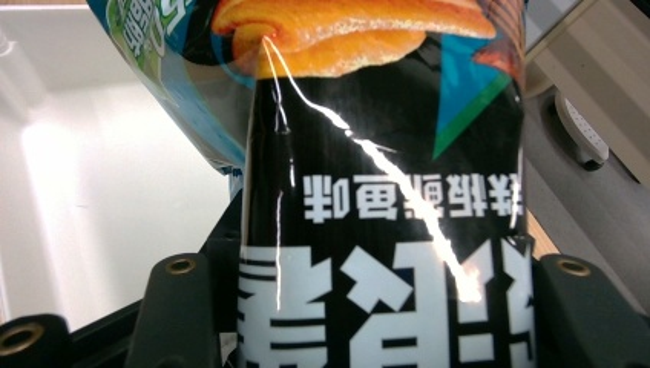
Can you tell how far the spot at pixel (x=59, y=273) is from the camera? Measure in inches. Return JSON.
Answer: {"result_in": 9.0}
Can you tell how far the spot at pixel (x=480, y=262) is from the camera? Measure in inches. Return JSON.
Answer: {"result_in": 2.4}
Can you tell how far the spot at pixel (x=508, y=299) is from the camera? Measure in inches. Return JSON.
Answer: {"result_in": 2.5}
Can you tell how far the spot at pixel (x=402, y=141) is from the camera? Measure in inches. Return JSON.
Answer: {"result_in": 2.5}
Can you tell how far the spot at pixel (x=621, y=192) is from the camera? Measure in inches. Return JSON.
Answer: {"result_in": 60.6}
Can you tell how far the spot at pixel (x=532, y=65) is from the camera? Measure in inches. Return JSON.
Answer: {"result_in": 49.2}
